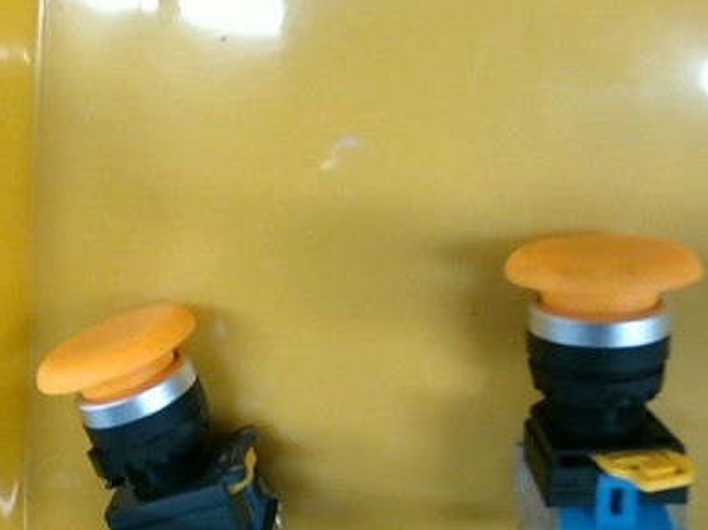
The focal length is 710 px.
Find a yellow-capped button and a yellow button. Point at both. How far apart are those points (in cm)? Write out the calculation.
Yellow-capped button: at (114, 360), depth ≈ 15.8 cm
Yellow button: at (652, 470), depth ≈ 14.4 cm
Difference across the image ≈ 11.5 cm
Depth difference = 15.8 - 14.4 = 1.4 cm
Straight-line distance = √(difference across the image² + depth difference²) = √(11.5² + 1.4²) = 11.6 cm
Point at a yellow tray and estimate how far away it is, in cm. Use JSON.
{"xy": [277, 98], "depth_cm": 16.9}
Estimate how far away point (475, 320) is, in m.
0.178
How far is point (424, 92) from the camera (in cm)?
16.5
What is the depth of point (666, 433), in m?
0.152
